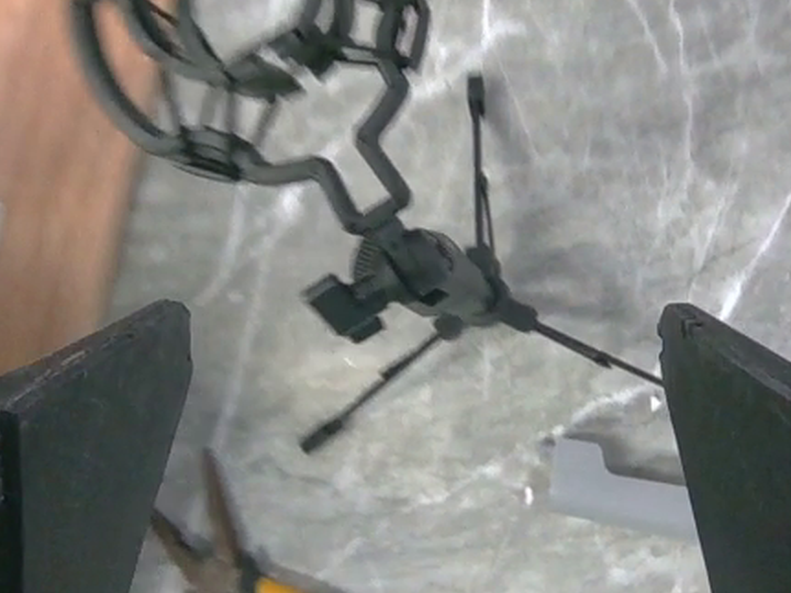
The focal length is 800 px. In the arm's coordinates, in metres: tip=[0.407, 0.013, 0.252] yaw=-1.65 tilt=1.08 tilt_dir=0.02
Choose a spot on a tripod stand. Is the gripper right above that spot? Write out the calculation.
Tripod stand: at (393, 265)
Going straight down, the gripper lands at: (537, 351)
Offset right in the image ≈ -0.022 m
Offset up in the image ≈ 0.017 m
Image right, in the arm's axes = (cos(yaw), sin(yaw)) = (cos(-1.65), sin(-1.65)) = (-0.079, -0.997)
Image up, in the arm's axes = (-sin(yaw), cos(yaw)) = (0.997, -0.079)
Move = offset right × image right + offset up × image up = -0.022 × (-0.079, -0.997) + 0.017 × (0.997, -0.079) = (0.019, 0.021) m
Target = tip + move = (0.407, 0.013) + (0.019, 0.021) = (0.426, 0.034) m
Distance to move = √(0.019² + 0.021²) = 0.028 m
Lined up (within 0.02 m)? 0.028 ≥ 0.02, so no
